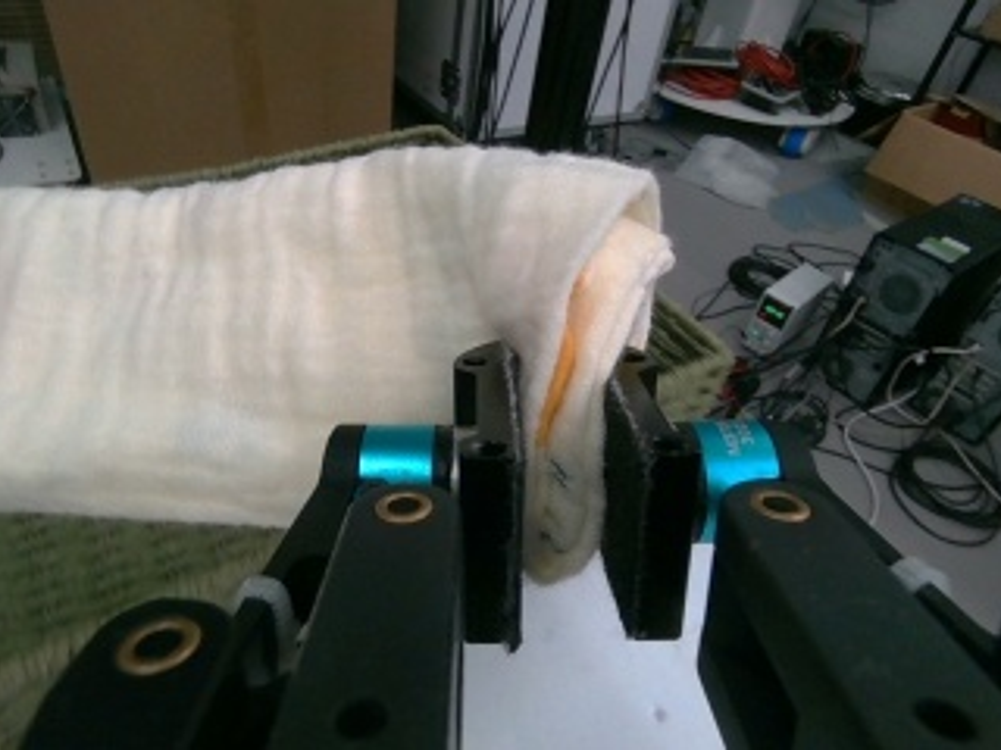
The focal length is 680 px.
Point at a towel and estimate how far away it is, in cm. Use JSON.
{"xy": [157, 360], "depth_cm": 16.2}
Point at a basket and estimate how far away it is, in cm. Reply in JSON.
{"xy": [4, 623], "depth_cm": 28.6}
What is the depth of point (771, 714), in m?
0.06
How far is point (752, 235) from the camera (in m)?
2.07
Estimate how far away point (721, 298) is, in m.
1.79
